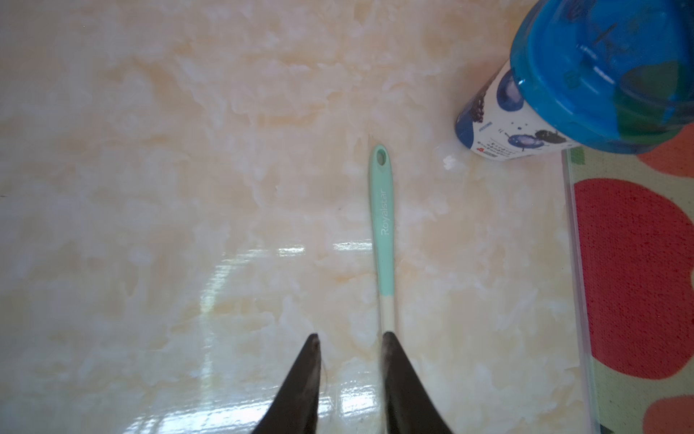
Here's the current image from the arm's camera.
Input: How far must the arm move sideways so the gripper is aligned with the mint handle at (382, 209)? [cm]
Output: Right 2.7 cm
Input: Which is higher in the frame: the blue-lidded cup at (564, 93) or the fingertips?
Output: The blue-lidded cup at (564, 93)
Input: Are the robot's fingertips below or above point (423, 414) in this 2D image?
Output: Above
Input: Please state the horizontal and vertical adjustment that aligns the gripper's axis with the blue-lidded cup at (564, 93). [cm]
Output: Right 11.0 cm, then up 8.1 cm
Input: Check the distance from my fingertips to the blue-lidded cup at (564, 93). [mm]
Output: Approximately 156 mm
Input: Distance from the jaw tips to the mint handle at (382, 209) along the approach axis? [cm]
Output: Approximately 12.2 cm
